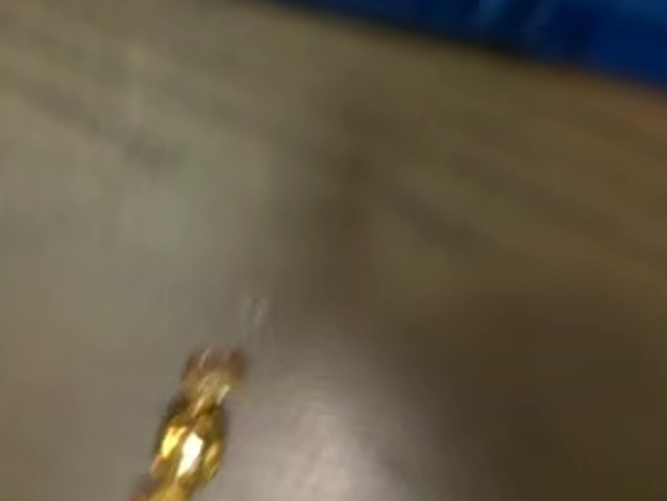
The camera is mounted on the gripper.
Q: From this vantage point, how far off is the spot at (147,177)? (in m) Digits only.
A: 0.243
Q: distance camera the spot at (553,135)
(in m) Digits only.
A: 0.244
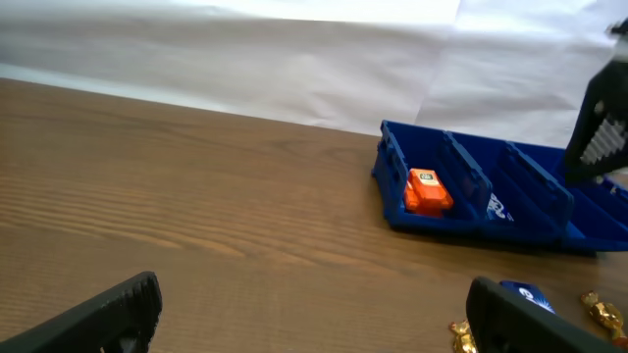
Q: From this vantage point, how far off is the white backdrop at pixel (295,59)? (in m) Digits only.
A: 0.557
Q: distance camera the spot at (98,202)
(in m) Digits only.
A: 0.354
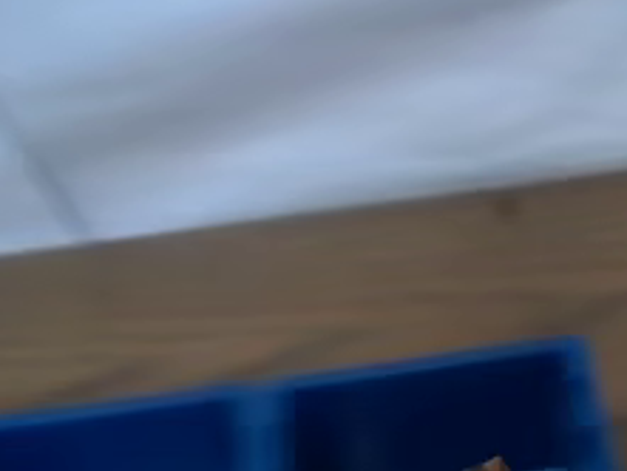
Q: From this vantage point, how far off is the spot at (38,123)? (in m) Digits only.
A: 0.381
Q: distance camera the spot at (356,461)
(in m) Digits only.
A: 0.319
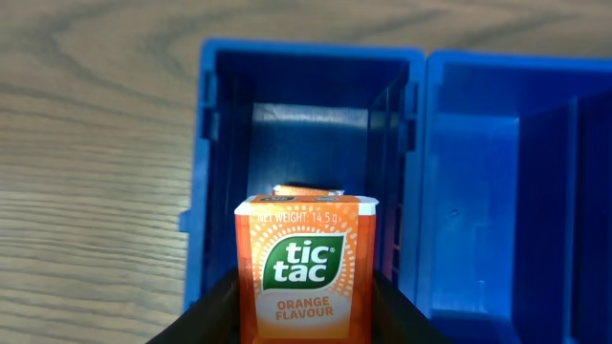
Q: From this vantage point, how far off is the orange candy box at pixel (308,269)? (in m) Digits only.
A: 0.075
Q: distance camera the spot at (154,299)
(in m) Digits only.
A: 0.216
